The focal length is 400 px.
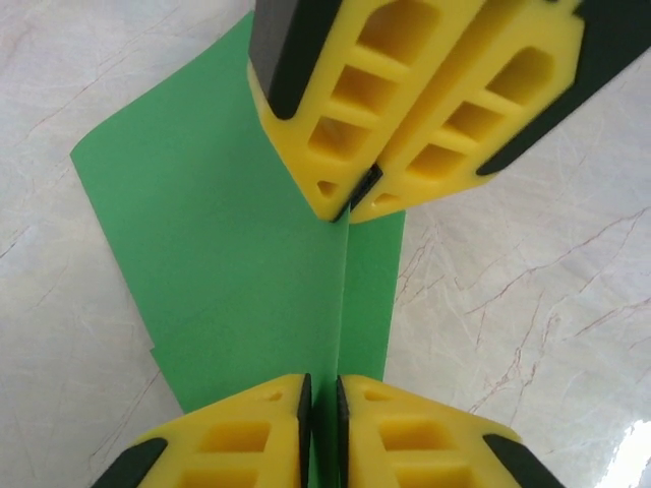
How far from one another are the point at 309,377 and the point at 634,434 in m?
0.10

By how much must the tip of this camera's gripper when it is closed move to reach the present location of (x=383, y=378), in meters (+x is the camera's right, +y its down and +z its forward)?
(0.019, 0.006, 0.030)

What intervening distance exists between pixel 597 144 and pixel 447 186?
0.11 metres

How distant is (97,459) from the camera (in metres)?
0.12

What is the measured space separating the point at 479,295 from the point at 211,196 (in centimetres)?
10.3

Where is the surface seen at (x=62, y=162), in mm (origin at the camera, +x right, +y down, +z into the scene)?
(-109, -35, 168)

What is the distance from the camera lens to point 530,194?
0.15 meters

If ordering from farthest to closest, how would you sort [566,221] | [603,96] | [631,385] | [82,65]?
[82,65], [603,96], [566,221], [631,385]

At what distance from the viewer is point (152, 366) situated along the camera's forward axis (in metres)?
0.13

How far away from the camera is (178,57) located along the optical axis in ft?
0.64

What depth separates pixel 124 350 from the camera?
5.12 inches

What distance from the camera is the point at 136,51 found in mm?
198

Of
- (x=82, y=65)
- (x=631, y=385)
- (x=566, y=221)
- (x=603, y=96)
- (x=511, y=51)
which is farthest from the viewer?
(x=82, y=65)

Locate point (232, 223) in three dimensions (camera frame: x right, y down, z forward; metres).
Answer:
(-0.032, -0.008, 0.147)

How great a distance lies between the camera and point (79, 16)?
0.21 m

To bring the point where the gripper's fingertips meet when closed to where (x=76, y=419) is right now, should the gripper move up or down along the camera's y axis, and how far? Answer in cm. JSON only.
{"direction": "down", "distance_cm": 1.8}

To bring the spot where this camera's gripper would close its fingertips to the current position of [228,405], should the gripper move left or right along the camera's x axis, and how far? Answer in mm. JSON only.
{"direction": "left", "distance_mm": 18}

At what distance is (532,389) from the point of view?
11.9 cm

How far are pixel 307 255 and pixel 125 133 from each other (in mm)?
101

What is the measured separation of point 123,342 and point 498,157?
0.12 m

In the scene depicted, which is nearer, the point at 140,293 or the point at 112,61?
the point at 140,293

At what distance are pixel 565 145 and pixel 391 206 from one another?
0.352ft

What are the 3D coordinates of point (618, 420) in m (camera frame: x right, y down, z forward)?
(0.086, 0.050, 0.114)

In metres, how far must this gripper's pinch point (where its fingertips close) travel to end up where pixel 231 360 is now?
0.04

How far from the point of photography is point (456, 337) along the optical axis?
0.13 meters

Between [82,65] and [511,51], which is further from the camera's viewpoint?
[82,65]
